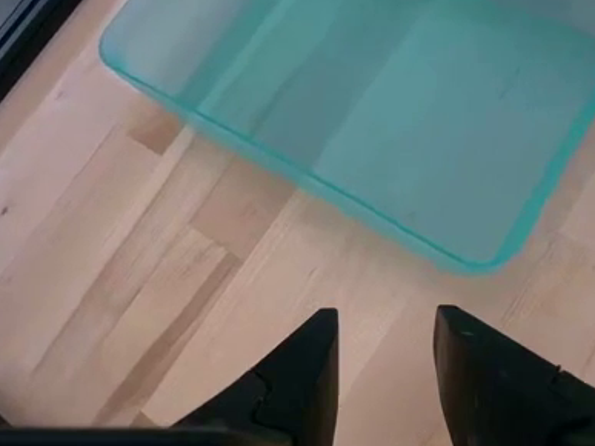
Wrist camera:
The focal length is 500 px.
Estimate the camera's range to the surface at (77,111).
That's 37.3cm.
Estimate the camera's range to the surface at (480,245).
That's 27.2cm.
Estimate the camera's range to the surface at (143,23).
That's 31.9cm.
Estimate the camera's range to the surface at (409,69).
That's 31.5cm.
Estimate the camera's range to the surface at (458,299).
That's 26.6cm.
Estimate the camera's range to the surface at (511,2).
That's 31.1cm.
